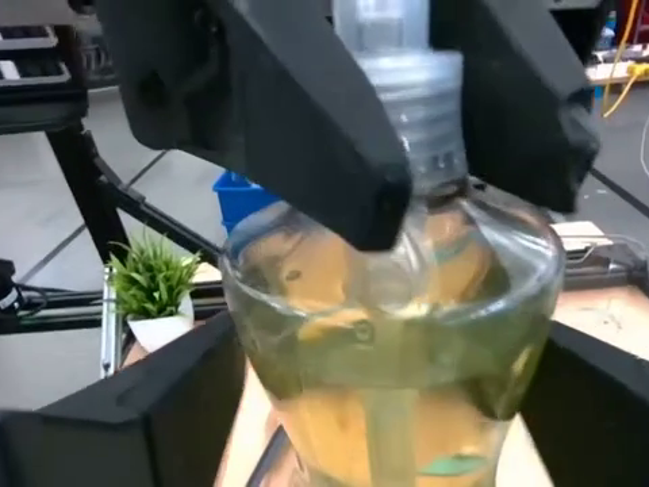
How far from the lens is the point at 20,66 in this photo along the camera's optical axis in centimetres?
10.8

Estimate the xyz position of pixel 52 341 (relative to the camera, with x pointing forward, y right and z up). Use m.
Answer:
(1.948, -1.230, -0.443)

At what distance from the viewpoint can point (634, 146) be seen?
3151mm

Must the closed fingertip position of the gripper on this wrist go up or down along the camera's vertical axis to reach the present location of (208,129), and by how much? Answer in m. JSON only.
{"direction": "up", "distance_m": 0.040}

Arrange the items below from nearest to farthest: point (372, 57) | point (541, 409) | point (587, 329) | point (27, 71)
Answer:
point (372, 57), point (541, 409), point (27, 71), point (587, 329)

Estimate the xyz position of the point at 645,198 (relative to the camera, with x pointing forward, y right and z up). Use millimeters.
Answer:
(2518, 1886, 266)

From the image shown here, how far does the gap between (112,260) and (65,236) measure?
2774mm

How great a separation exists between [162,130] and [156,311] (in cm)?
50.7

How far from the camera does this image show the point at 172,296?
0.555 m

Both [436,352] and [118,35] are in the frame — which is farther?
[118,35]

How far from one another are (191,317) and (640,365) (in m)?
0.596

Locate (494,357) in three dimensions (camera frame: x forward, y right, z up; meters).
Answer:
(0.068, 0.027, -0.018)

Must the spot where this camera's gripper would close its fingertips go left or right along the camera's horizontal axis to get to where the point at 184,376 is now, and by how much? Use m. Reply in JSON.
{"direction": "left", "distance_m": 0.033}

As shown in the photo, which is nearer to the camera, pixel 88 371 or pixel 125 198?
pixel 125 198

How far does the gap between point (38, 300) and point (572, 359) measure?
0.823 meters

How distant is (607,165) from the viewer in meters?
2.954

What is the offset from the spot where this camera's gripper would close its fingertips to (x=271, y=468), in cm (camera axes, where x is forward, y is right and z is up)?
(32.8, -6.5, -20.9)

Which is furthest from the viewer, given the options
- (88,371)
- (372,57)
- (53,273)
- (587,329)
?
(53,273)

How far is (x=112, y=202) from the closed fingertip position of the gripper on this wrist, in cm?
53.8

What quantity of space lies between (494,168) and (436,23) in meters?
0.026

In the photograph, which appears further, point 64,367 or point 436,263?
point 64,367

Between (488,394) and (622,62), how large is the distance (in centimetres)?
247.3

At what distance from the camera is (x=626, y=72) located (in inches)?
73.97

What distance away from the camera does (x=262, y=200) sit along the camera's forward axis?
219.8 centimetres

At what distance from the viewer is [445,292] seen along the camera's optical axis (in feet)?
0.211

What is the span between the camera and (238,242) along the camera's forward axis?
79 mm

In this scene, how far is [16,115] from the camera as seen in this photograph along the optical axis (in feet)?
0.359
